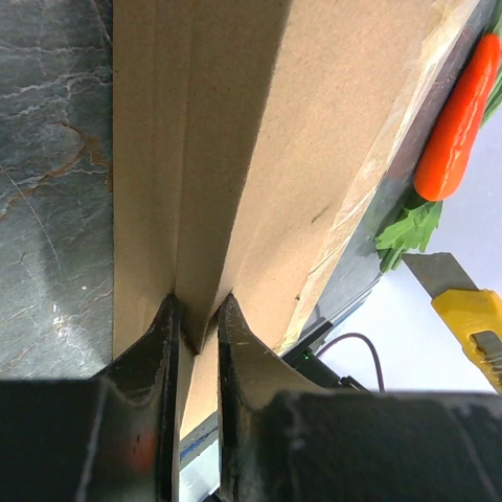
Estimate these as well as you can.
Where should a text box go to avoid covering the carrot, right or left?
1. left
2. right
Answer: 1
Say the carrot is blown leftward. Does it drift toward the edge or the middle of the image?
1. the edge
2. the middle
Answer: 2
